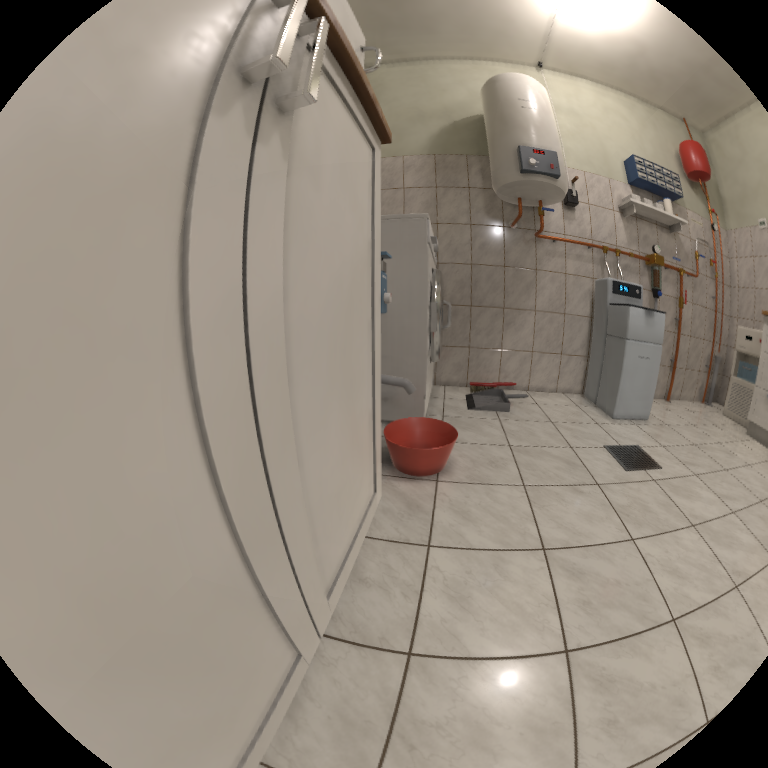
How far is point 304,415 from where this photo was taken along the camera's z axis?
26.5cm

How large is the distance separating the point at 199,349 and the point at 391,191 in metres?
1.793

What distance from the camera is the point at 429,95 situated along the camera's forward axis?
3.928ft

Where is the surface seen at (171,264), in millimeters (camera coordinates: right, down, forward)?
(-106, -60, 105)

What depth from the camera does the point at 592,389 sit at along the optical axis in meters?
1.367

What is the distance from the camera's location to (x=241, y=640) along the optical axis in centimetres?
14.0

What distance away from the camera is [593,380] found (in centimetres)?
135.9

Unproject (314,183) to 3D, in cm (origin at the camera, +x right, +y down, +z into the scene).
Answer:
(-7.0, -20.2, 23.1)

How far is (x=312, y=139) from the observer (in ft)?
0.676

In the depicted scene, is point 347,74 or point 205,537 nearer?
point 205,537

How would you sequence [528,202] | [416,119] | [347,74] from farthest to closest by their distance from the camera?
[416,119] → [528,202] → [347,74]

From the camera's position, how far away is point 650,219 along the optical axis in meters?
1.076

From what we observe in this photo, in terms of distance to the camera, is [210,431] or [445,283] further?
[445,283]

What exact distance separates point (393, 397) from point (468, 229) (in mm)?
1110

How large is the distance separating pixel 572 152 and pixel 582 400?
1.640 metres

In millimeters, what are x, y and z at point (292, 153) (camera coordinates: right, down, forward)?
(-81, -203, 183)

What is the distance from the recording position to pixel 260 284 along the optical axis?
0.174 m

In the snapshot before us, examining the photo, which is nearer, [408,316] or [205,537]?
[205,537]

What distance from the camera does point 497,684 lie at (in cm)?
21.9

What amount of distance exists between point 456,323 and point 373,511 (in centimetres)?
131.6

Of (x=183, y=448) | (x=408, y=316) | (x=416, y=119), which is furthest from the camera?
(x=416, y=119)

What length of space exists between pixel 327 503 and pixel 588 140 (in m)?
2.414

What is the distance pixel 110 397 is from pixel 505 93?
184.6cm
